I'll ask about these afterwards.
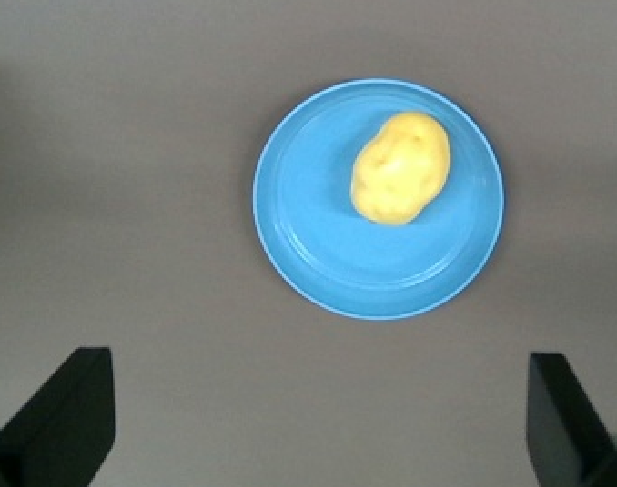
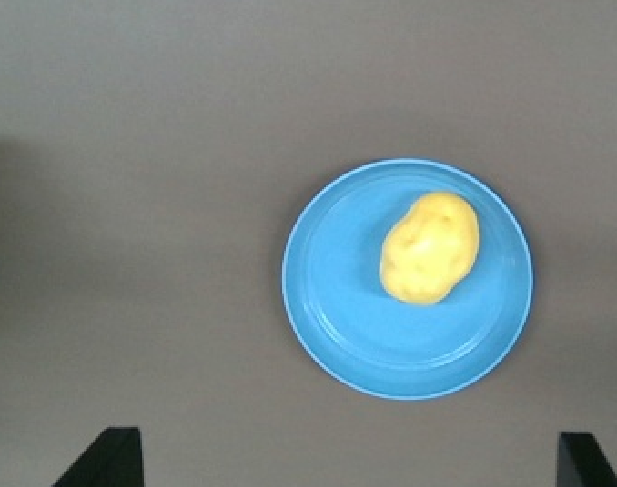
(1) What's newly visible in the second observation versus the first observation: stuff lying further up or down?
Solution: up
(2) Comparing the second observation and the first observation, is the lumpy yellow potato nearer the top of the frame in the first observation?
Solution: yes
